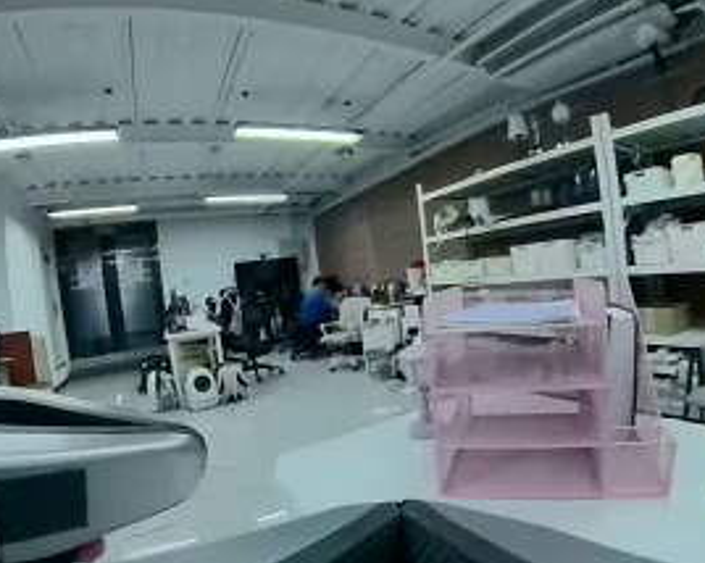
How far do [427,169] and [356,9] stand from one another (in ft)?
8.25

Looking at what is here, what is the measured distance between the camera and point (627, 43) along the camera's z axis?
6.924ft

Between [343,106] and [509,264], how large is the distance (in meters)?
2.32

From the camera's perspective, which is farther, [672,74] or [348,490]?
[672,74]

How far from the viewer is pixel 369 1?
2.31m

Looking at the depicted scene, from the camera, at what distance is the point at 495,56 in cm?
264.4

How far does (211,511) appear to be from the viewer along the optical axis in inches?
77.65

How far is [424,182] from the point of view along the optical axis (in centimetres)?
477.3

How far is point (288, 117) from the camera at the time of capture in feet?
13.25

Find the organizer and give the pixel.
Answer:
(543, 401)

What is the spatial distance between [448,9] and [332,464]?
112.99 inches

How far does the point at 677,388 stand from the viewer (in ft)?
5.57

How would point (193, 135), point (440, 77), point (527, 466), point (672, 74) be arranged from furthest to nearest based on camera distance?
point (193, 135) > point (440, 77) > point (672, 74) > point (527, 466)

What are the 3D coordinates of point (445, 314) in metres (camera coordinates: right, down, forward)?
(0.138, 0.048, 0.574)

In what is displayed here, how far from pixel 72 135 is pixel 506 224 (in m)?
3.50

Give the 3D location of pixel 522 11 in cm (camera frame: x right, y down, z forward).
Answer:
(111.3, -187.9, 229.5)

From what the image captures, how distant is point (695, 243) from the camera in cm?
168.2

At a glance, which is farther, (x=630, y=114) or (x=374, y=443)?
(x=630, y=114)
